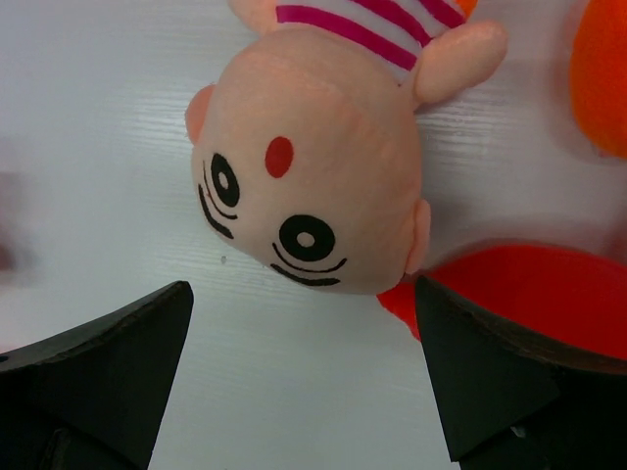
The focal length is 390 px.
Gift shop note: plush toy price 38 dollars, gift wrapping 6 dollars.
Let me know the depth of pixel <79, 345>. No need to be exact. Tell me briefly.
That's 8 centimetres.

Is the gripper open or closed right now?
Open

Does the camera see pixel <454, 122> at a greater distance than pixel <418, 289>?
Yes.

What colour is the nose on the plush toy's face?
Red

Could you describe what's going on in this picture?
A soft plush doll with a round, peach-toned face and a striped top lies on a pale surface, its head towards the bottom of the view. Bright orange and red objects sit to its right, partly out of view. Two dark gripper fingers reach in from the bottom corners.

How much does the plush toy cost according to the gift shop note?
The plush toy costs 38 dollars.

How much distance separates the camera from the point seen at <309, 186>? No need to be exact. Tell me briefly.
It's roughly 14 centimetres from the lens.

